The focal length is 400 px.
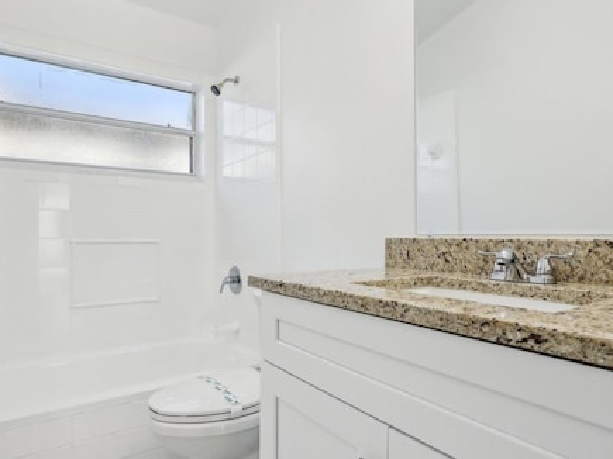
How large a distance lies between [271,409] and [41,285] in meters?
1.78

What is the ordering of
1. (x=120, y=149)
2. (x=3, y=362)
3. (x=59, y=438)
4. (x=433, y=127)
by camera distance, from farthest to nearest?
(x=120, y=149), (x=3, y=362), (x=59, y=438), (x=433, y=127)

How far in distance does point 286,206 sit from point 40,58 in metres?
1.66

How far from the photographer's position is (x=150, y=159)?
102 inches

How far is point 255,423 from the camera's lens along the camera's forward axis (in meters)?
1.43

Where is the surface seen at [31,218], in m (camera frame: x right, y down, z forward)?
(-1.48, -0.06, 2.15)

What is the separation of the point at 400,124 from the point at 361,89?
0.25 m

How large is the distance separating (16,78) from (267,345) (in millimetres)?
2230

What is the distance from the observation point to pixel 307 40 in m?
1.80

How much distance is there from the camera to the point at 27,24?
2.14 metres

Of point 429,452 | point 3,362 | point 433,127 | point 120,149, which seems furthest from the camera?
point 120,149

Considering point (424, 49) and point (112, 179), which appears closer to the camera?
point (424, 49)

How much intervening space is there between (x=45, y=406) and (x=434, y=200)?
1716mm

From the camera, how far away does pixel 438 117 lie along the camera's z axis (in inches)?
50.0

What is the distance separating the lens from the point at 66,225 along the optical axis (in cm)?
223

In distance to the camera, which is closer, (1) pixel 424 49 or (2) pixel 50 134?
(1) pixel 424 49

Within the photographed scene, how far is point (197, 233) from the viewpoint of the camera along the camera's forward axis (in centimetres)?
266

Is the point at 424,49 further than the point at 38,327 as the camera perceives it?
No

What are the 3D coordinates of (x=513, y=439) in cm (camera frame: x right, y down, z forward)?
(26, 27, 51)

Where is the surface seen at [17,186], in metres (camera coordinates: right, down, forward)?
(-1.54, -0.23, 2.12)

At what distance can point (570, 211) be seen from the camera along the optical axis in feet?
3.19

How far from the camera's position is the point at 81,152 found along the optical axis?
7.77ft

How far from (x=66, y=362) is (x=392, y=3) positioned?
7.61 ft
